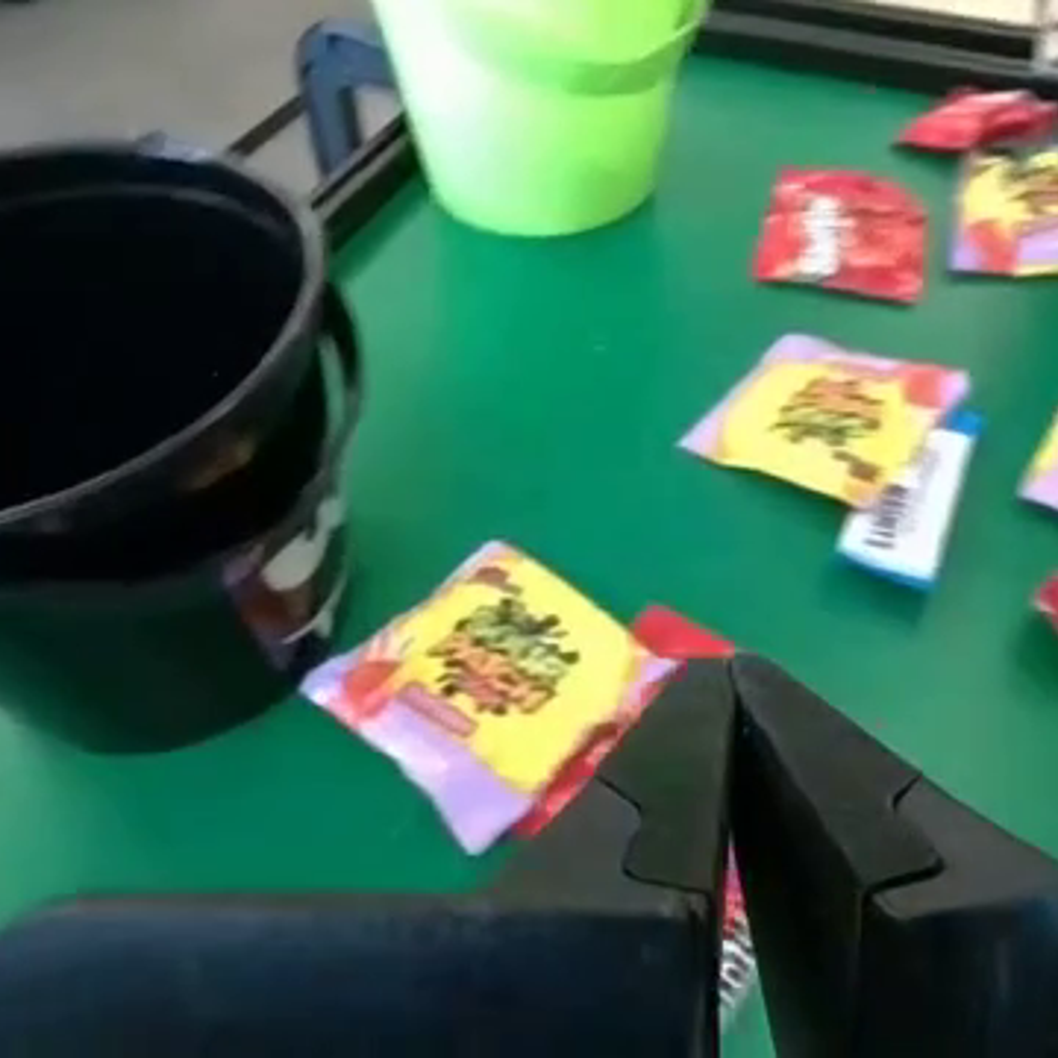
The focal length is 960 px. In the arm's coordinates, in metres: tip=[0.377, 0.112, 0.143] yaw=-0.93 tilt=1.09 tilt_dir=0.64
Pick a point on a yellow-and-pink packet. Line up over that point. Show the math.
Yellow-and-pink packet: at (480, 662)
Where the gripper would land: (702, 1055)
Error right in the picture: about -0.060 m
Error up in the picture: about 0.101 m
Picture right, in the arm's axes = (cos(yaw), sin(yaw)) = (cos(-0.93), sin(-0.93)) = (0.598, -0.802)
Picture up, in the arm's axes = (-sin(yaw), cos(yaw)) = (0.802, 0.598)
Move = error right * picture right + error up * picture up = -0.060 * (0.598, -0.802) + 0.101 * (0.802, 0.598) = (0.045, 0.109) m
Goal = tip + move = (0.377, 0.112) + (0.045, 0.109) = (0.422, 0.221) m
Length of the move = sqrt(0.045^2 + 0.109^2) = 0.118 m
Lined up already (within 0.02 m)? 0.118 >= 0.02, so no
